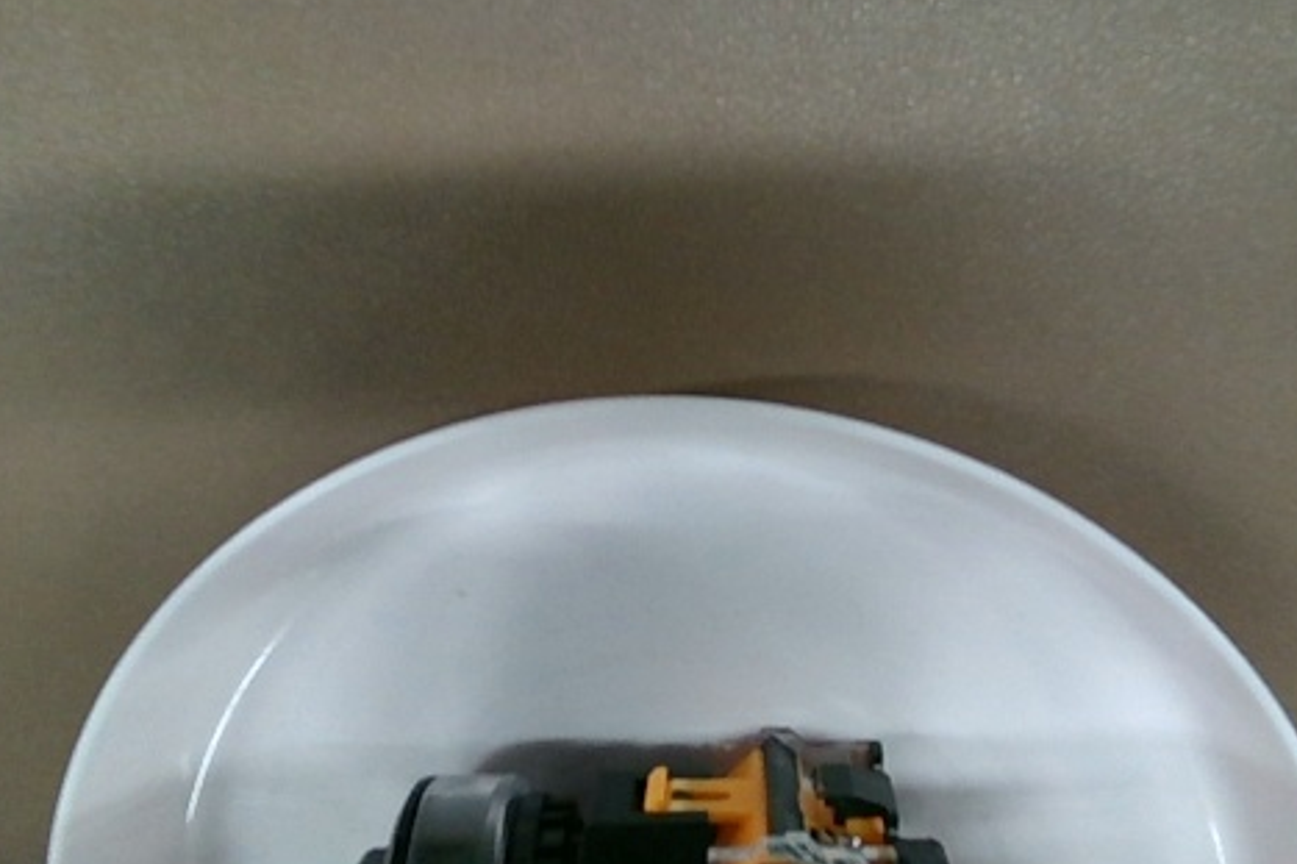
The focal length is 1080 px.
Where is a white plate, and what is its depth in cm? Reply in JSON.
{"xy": [651, 565], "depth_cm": 14.8}
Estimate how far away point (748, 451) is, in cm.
13.9
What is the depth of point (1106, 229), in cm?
13.6
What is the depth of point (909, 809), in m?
0.158
